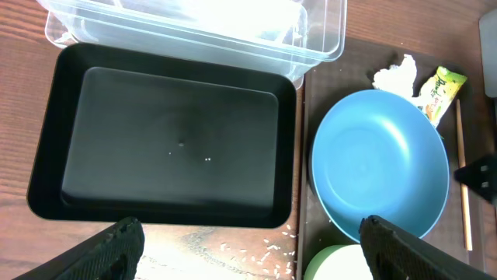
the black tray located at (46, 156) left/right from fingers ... 21 cm to the left.
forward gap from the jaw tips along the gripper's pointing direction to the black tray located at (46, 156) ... 15 cm.
